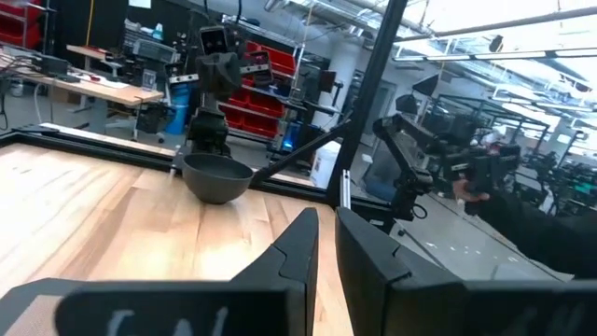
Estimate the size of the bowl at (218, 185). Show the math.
Physical size: about 12.9 cm
Edges: (183, 173), (248, 186)
Size in pixels = sqrt((248 - 183)^2 + (186 - 173)^2) = 66 px
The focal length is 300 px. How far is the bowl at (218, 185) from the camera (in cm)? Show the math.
Distance = focal length * physical size / size in pixels = 300 * 12.9 / 66 = 58.6 cm
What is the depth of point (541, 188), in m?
4.001
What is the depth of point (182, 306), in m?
0.034
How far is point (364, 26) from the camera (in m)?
4.623
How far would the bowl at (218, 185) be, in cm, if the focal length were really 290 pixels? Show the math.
Distance = focal length * physical size / size in pixels = 290 * 12.9 / 66 = 56.7 cm
